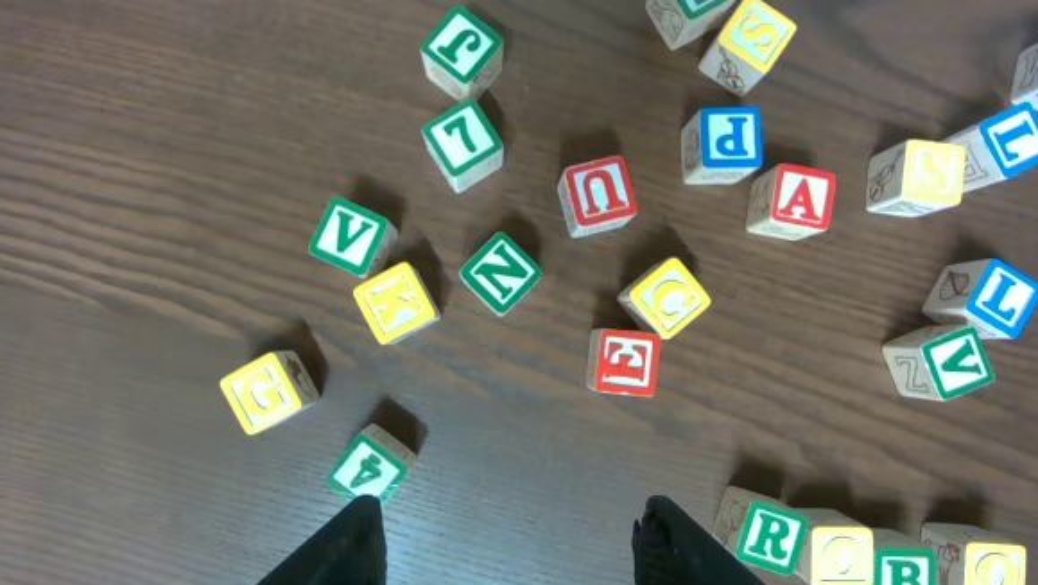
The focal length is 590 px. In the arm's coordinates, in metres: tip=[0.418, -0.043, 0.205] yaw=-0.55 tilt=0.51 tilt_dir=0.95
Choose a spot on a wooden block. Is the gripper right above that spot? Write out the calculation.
Wooden block: pixel (269, 388)
Spot straight below the gripper: (486, 410)
Gap right in the picture ≈ -0.102 m
Gap up in the picture ≈ 0.011 m
Picture right, in the arm's axes = (cos(yaw), sin(yaw)) = (cos(-0.55), sin(-0.55)) = (0.853, -0.523)
Picture up, in the arm's axes = (-sin(yaw), cos(yaw)) = (0.523, 0.853)
Move = gap right · picture right + gap up · picture up = -0.102 · (0.853, -0.523) + 0.011 · (0.523, 0.853) = (-0.081, 0.063) m
Goal = tip + move = (0.418, -0.043) + (-0.081, 0.063) = (0.337, 0.020) m
Distance to move = √((-0.081)² + 0.063²) = 0.103 m
Lined up (within 0.02 m)? 0.103 ≥ 0.02, so no
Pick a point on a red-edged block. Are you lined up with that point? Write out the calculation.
Red-edged block: pixel (622, 350)
Spot straight below the gripper: (486, 410)
Gap right in the picture ≈ 0.064 m
Gap up in the picture ≈ 0.031 m
Picture right, in the arm's axes = (cos(yaw), sin(yaw)) = (cos(-0.55), sin(-0.55)) = (0.853, -0.523)
Picture up, in the arm's axes = (-sin(yaw), cos(yaw)) = (0.523, 0.853)
Move = gap right · picture right + gap up · picture up = 0.064 · (0.853, -0.523) + 0.031 · (0.523, 0.853) = (0.071, -0.007) m
Goal = tip + move = (0.418, -0.043) + (0.071, -0.007) = (0.489, -0.050) m
Distance to move = √(0.071² + (-0.007)²) = 0.071 m
Lined up (within 0.02 m)? 0.071 ≥ 0.02, so no
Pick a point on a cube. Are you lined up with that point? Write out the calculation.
Cube: pixel (986, 295)
Spot straight below the gripper: (486, 410)
Gap right in the picture ≈ 0.243 m
Gap up in the picture ≈ 0.061 m
Picture right, in the arm's axes = (cos(yaw), sin(yaw)) = (cos(-0.55), sin(-0.55)) = (0.853, -0.523)
Picture up, in the arm's axes = (-sin(yaw), cos(yaw)) = (0.523, 0.853)
Move = gap right · picture right + gap up · picture up = 0.243 · (0.853, -0.523) + 0.061 · (0.523, 0.853) = (0.239, -0.075) m
Goal = tip + move = (0.418, -0.043) + (0.239, -0.075) = (0.657, -0.118) m
Distance to move = √(0.239² + (-0.075)²) = 0.250 m
Lined up (within 0.02 m)? 0.250 ≥ 0.02, so no
